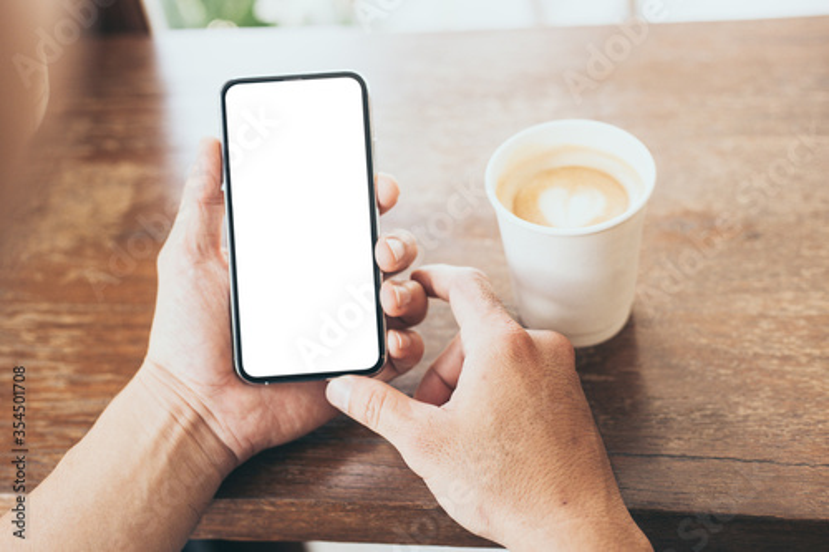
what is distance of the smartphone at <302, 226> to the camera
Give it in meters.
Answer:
Roughly 0.563 meters
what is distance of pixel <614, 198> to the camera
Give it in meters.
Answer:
Roughly 0.558 meters
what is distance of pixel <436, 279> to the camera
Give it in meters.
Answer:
Roughly 0.579 meters
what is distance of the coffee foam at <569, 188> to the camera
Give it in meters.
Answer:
Roughly 0.565 meters
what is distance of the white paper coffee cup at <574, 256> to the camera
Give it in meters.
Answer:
Roughly 0.520 meters
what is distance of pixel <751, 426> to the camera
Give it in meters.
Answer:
Roughly 0.561 meters
